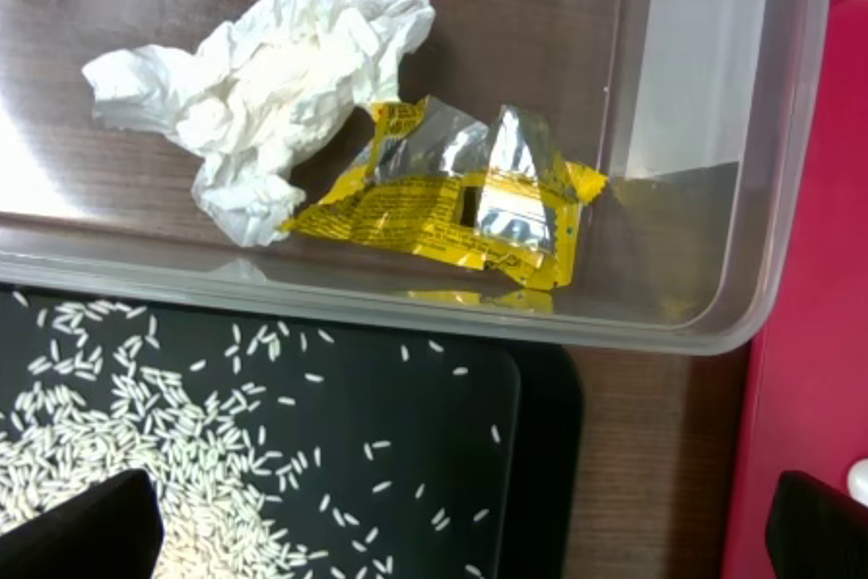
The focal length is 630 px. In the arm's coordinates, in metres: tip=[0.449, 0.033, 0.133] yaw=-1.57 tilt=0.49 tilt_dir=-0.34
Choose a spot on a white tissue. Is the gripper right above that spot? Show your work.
White tissue: at (249, 102)
Where the gripper would land: (399, 374)
Gap right in the picture ~ -0.048 m
Gap up in the picture ~ 0.088 m
Picture right, in the arm's axes = (cos(yaw), sin(yaw)) = (cos(-1.57), sin(-1.57)) = (0.001, -1.000)
Picture up, in the arm's axes = (-sin(yaw), cos(yaw)) = (1.000, 0.001)
Move = gap right * picture right + gap up * picture up = -0.048 * (0.001, -1.000) + 0.088 * (1.000, 0.001) = (0.088, 0.048) m
New position = tip + move = (0.449, 0.033) + (0.088, 0.048) = (0.537, 0.081) m
Distance to move = sqrt(0.088**2 + 0.048**2) = 0.100 m
Lined up (within 0.02 m)? 0.100 >= 0.02, so no
